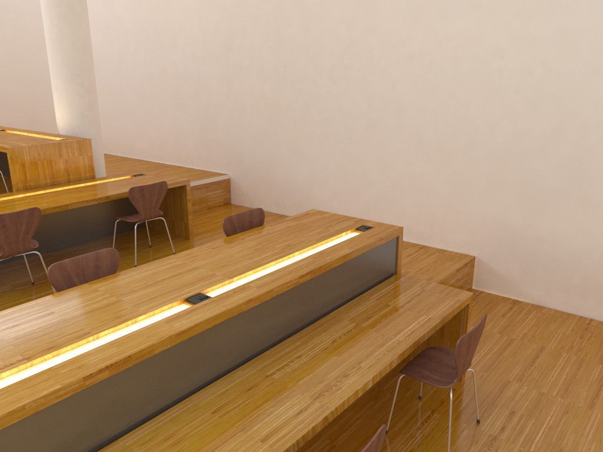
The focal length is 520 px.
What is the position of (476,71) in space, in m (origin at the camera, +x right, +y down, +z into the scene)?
(1.45, -1.28, 4.33)

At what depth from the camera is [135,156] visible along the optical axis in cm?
769

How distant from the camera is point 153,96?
7100 millimetres

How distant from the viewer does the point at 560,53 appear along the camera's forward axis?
3912 millimetres

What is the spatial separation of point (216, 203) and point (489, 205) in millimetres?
3258

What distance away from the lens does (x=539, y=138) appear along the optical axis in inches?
163

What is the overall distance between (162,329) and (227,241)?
3.72 ft

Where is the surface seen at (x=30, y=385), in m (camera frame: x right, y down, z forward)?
(-0.90, 0.53, 1.73)

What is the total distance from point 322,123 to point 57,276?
3.45 metres

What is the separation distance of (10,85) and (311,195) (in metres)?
5.16

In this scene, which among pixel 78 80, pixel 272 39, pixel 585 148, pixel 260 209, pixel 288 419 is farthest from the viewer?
pixel 272 39

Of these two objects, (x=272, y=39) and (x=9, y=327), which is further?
(x=272, y=39)

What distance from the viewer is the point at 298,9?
5299mm

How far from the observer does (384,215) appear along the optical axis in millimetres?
5203

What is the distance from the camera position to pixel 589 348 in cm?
374

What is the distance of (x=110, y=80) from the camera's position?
25.1 ft

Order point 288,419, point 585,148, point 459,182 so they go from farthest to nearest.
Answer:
1. point 459,182
2. point 585,148
3. point 288,419

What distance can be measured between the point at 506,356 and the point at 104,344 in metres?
2.77

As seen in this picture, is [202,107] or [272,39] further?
[202,107]

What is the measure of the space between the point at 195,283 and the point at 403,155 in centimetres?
295

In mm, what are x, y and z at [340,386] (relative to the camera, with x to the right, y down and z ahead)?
(169, 694, 2259)

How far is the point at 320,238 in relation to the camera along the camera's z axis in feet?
10.6
